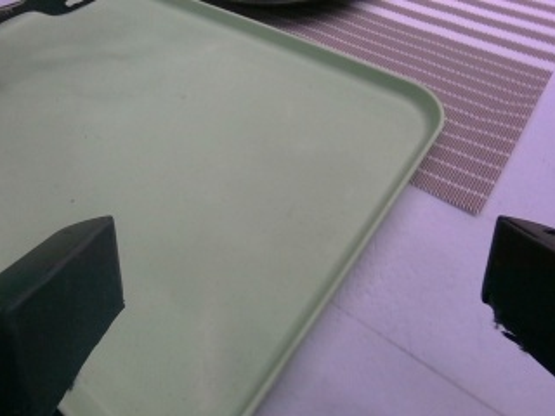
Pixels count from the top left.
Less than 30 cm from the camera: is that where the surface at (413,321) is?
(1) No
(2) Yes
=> 2
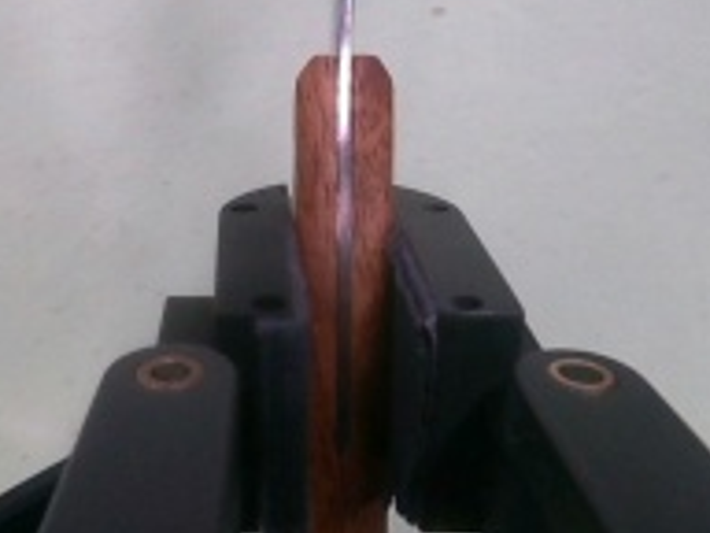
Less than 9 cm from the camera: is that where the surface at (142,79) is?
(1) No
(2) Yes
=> 1
